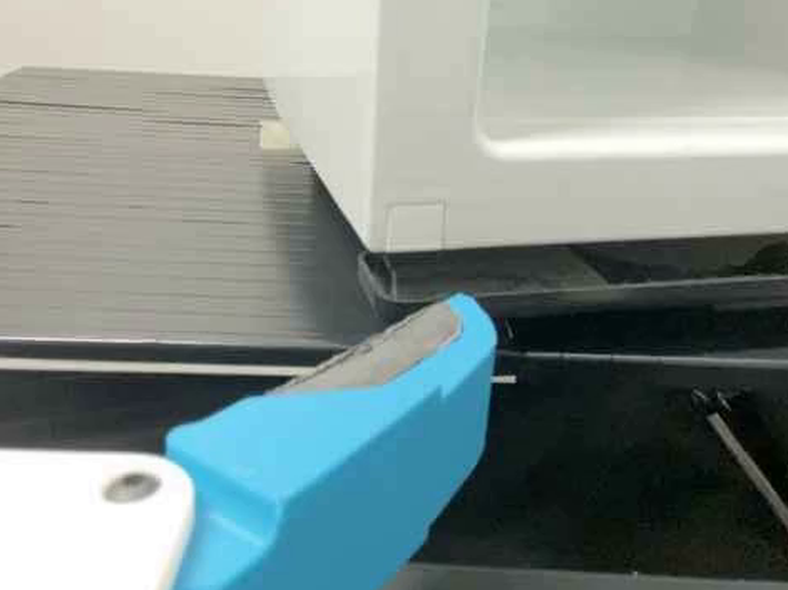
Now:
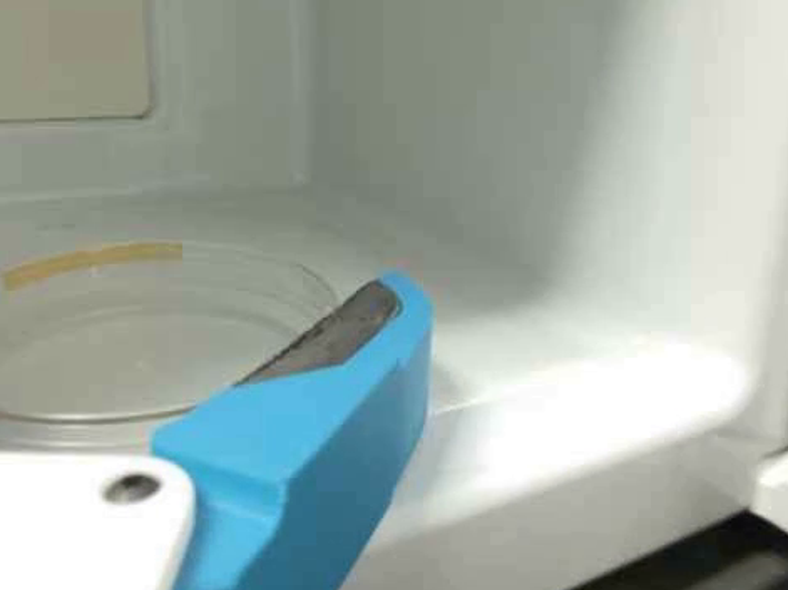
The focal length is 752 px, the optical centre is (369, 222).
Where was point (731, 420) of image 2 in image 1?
out of view
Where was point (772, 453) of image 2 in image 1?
out of view
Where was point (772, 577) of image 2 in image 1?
out of view
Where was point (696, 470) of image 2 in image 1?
out of view
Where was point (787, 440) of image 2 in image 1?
out of view
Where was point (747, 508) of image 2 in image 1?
out of view
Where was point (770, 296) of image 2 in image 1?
out of view
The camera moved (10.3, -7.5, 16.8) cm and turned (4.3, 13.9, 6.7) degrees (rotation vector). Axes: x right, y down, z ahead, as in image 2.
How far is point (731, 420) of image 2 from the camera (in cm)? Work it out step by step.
Match in image 1: out of view, so can't triangulate
Depth by eye: about 18.7 cm
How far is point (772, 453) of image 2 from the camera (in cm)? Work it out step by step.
Match in image 1: out of view, so can't triangulate
Depth by eye: about 19.5 cm
